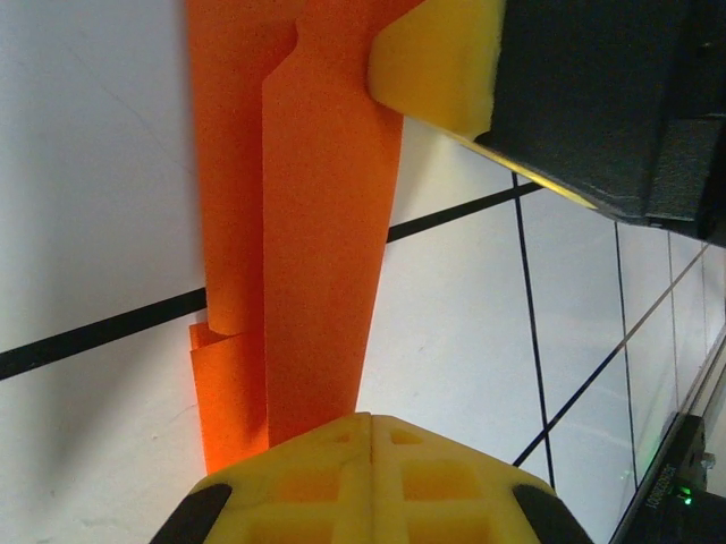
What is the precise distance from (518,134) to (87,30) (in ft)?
0.257

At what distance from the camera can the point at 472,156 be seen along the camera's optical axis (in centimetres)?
14.6

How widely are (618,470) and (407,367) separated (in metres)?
0.200

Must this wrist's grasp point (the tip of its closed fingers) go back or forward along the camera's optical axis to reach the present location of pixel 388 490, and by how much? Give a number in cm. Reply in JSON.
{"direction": "back", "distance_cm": 3.0}

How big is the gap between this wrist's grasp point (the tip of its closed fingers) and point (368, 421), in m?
0.010

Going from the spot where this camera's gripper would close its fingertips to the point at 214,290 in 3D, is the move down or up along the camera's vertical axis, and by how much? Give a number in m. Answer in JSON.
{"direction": "up", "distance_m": 0.031}

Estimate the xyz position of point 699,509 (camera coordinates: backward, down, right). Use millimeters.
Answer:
(-275, 145, 209)

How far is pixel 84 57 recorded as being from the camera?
7.2 centimetres

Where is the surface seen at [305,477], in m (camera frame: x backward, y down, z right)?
(-0.072, 0.033, -0.009)

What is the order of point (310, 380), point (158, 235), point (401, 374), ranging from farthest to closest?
point (401, 374), point (310, 380), point (158, 235)

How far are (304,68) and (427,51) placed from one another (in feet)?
0.088

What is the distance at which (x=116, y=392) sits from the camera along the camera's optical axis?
0.077 metres

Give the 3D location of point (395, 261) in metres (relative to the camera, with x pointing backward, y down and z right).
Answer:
(-0.123, -0.004, 0.009)

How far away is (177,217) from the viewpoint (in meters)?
0.083

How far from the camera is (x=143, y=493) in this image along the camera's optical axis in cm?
8.0

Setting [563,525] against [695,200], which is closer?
[563,525]

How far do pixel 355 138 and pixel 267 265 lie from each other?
0.128 feet

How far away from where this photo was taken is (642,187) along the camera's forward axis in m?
0.086

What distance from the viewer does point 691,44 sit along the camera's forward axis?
0.083m

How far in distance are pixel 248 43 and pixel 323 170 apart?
3.0cm

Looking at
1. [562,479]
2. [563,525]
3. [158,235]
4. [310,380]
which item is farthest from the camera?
[562,479]

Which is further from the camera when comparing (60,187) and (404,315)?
(404,315)

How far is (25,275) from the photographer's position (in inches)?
2.67

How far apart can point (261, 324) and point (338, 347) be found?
22 millimetres

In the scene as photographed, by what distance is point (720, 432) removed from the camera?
43.0cm

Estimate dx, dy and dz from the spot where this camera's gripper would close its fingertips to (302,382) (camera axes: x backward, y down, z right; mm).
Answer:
(-7, -10, -15)
